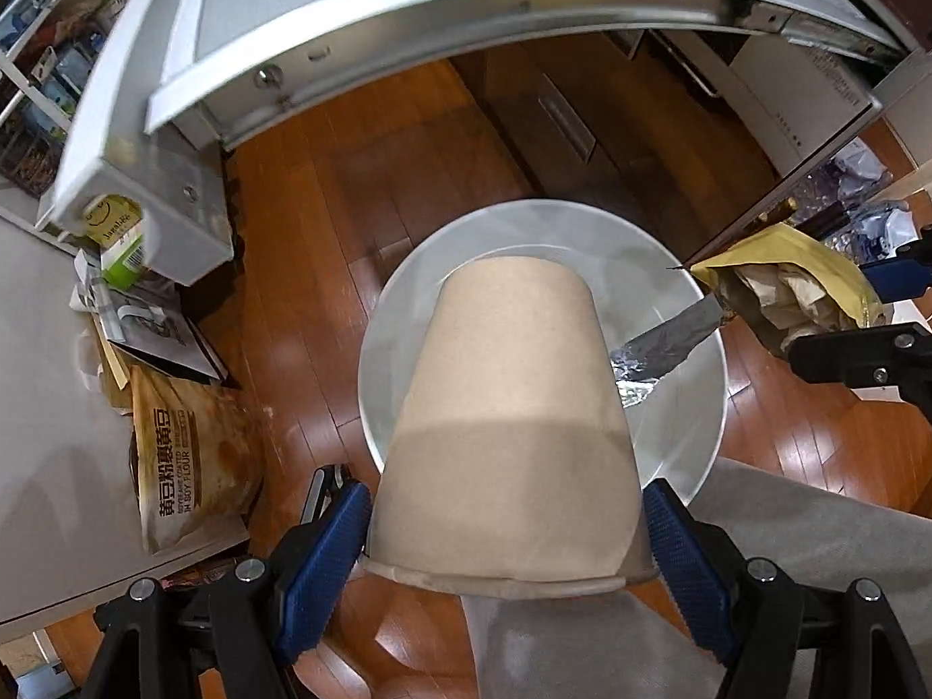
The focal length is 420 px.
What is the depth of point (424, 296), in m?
0.321
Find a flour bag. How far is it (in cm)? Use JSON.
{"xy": [191, 455], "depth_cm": 49.4}
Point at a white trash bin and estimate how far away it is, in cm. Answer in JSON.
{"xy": [682, 442], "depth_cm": 32.0}
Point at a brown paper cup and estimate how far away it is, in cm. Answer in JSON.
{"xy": [507, 415], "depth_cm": 9.3}
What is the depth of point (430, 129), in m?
0.836
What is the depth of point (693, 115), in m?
0.311
